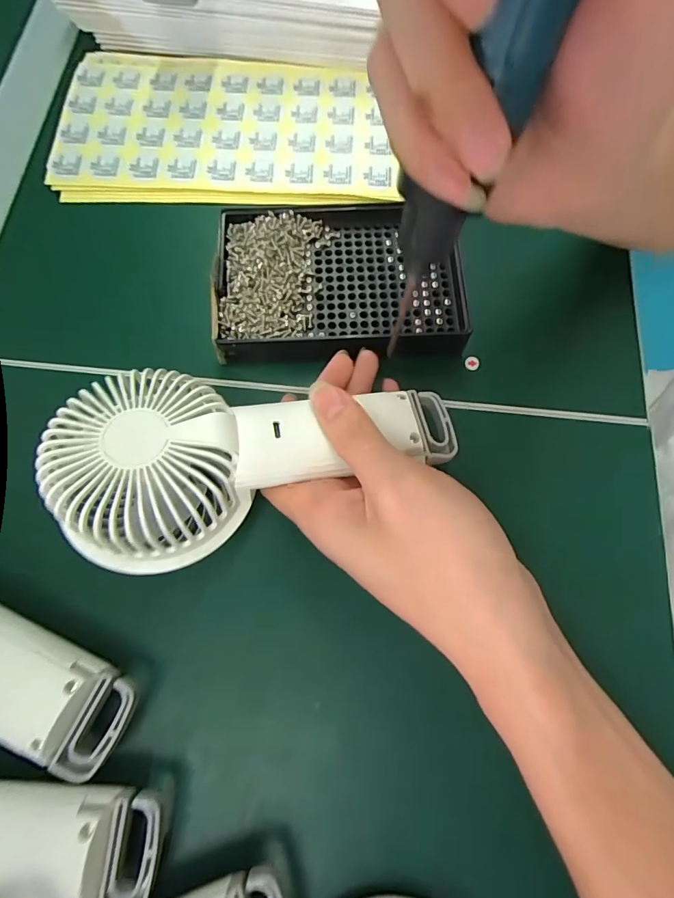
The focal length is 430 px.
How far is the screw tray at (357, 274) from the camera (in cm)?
25.4
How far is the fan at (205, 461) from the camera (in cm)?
20.2
